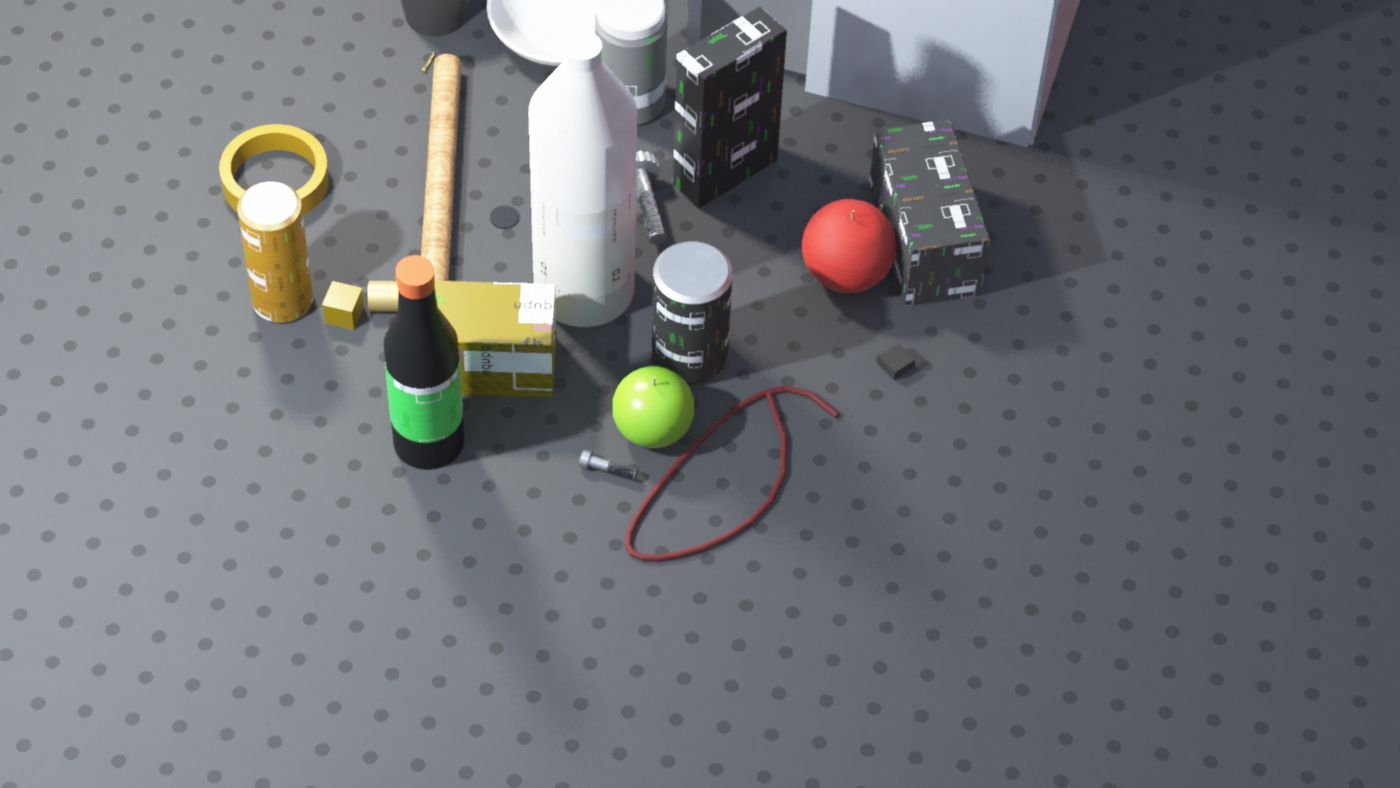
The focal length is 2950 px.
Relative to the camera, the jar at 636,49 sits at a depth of 2.61 m.
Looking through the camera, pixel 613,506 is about 2.46 m away.
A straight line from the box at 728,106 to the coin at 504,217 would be 0.23 m long.
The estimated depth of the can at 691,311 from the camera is 2.44 m.
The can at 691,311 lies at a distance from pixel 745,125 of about 0.24 m.
